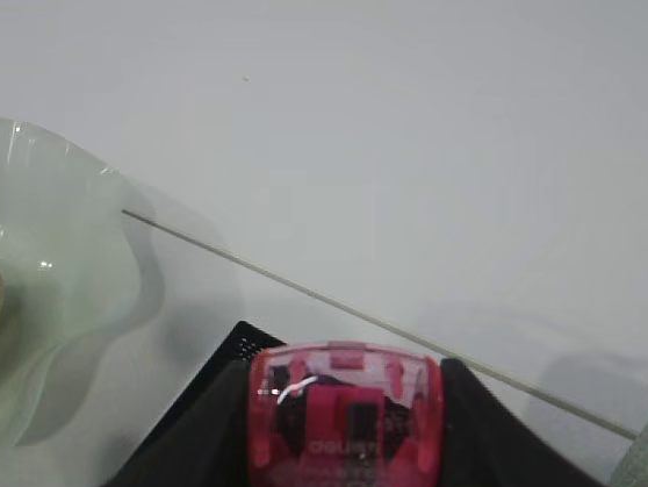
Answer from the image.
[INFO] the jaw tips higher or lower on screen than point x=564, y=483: higher
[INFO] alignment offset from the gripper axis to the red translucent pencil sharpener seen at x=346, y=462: 0.1 cm right and 0.4 cm down
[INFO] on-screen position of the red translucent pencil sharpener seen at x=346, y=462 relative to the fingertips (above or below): below
